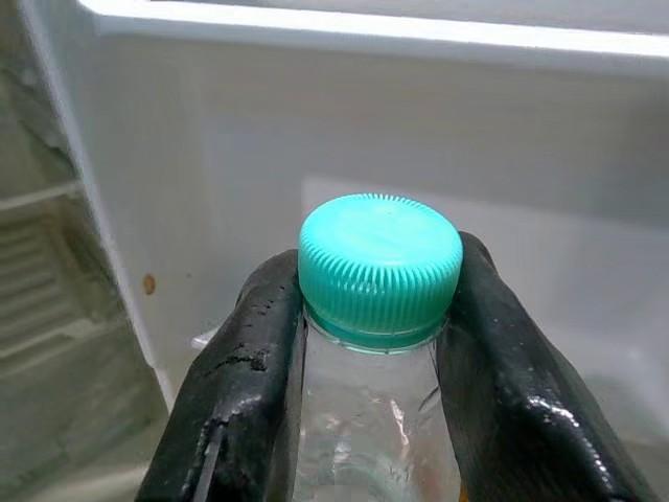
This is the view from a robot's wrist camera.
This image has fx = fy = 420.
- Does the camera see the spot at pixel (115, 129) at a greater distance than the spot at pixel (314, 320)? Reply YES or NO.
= YES
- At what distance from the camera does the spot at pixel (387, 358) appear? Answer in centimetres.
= 7.8
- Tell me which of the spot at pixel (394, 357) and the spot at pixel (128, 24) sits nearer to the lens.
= spot at pixel (394, 357)
